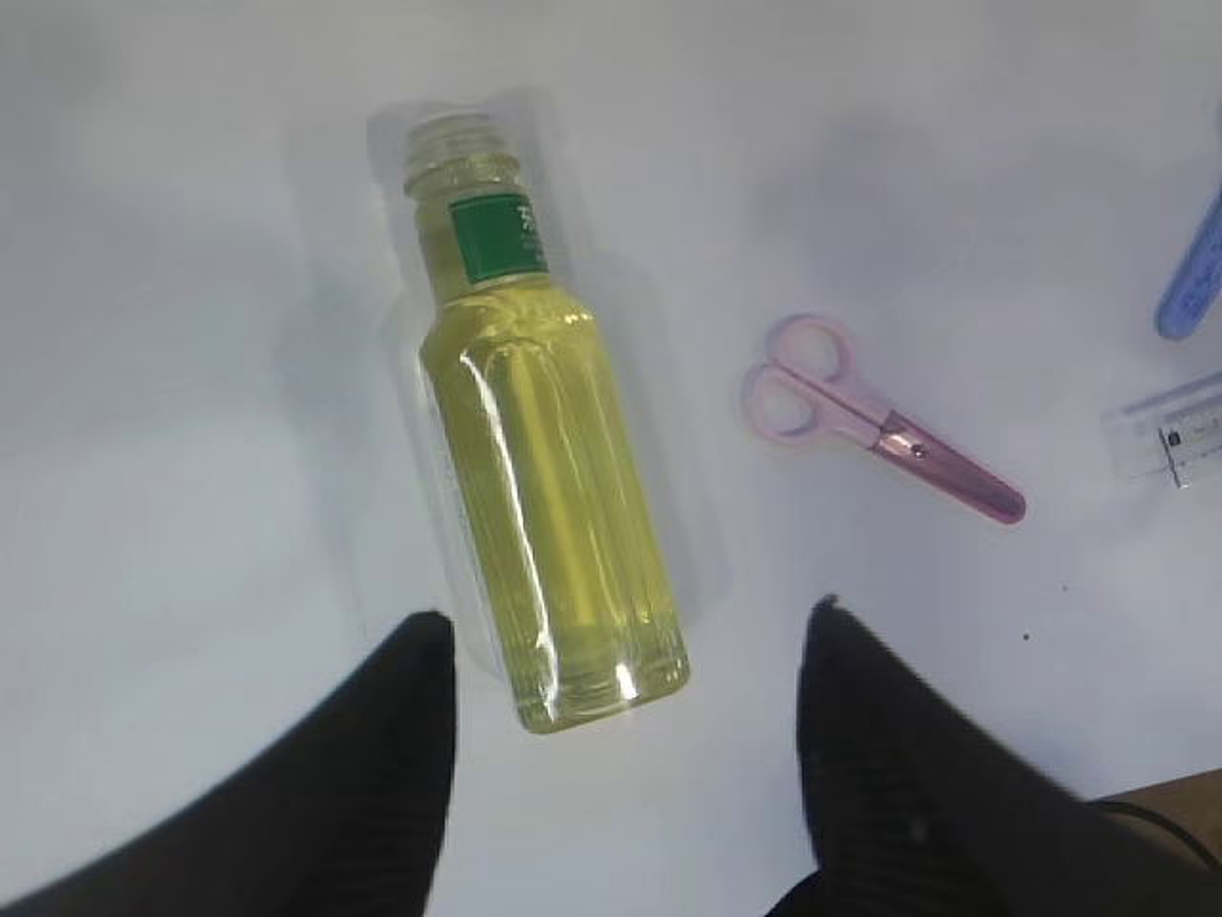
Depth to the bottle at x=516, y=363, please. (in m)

0.302 meters

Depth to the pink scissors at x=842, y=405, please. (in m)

0.372 meters

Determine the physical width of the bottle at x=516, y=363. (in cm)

6.0 centimeters

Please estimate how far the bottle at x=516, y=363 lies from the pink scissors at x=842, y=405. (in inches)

5.6 inches

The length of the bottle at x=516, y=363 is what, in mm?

205 millimeters

